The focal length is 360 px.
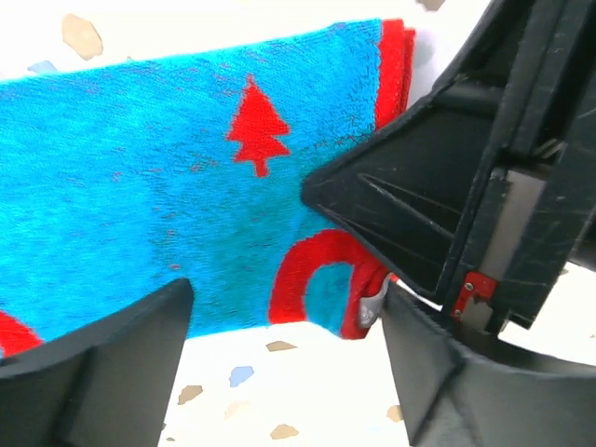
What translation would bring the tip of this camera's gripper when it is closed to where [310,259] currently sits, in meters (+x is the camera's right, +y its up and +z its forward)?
(0.011, 0.008, 0.029)

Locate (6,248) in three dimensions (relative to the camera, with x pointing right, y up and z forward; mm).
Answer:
(-129, -9, 156)

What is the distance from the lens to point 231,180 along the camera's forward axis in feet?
0.527

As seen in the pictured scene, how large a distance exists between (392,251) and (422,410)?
0.053 metres

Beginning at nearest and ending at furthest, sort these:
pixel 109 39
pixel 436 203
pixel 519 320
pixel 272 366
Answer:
pixel 519 320 < pixel 436 203 < pixel 109 39 < pixel 272 366

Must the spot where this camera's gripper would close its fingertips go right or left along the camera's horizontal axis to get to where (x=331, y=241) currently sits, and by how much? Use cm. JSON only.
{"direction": "right", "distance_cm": 2.1}

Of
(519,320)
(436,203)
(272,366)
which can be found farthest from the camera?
(272,366)

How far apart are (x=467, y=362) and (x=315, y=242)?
0.108m

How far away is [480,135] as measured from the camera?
0.341ft

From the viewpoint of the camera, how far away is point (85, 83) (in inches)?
5.48

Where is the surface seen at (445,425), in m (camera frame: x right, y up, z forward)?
(0.032, -0.046, 0.082)

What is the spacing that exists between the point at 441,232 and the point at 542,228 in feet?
0.119

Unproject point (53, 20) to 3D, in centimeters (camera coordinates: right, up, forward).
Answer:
(-9.8, 8.0, 14.0)

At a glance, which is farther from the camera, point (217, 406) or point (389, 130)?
point (217, 406)

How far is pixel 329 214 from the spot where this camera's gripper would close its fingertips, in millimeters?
36

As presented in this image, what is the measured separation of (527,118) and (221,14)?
125mm

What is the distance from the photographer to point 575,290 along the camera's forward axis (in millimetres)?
231

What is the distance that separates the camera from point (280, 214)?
0.170 m

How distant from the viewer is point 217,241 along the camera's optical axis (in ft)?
0.557

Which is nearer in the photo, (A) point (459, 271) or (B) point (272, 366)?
(A) point (459, 271)

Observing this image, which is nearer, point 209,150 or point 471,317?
point 471,317

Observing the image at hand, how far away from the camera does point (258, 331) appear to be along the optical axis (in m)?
0.206

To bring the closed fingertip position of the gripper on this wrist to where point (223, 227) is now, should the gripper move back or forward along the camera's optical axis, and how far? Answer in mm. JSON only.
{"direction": "forward", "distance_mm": 20}

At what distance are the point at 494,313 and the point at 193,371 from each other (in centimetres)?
17.3

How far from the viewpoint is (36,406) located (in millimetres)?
61

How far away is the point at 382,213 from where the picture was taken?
135 mm

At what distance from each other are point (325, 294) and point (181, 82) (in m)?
0.112
